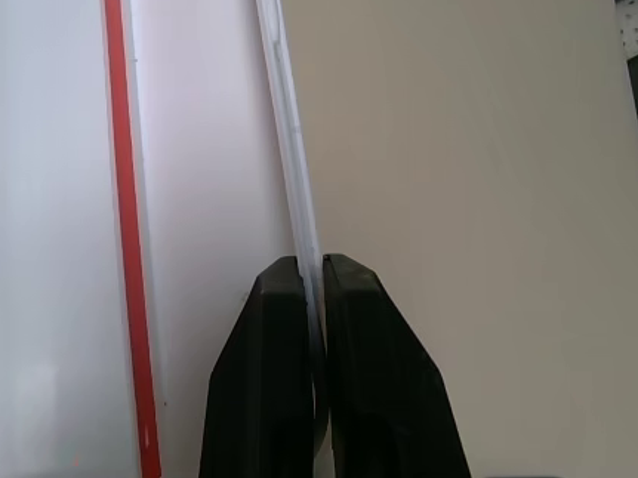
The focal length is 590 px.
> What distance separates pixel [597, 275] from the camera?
about 0.159 m
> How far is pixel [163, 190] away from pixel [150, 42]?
about 0.046 m
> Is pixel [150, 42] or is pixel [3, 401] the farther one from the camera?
pixel [150, 42]
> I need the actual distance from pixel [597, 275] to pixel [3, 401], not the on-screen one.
about 0.153 m
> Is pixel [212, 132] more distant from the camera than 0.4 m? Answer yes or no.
no
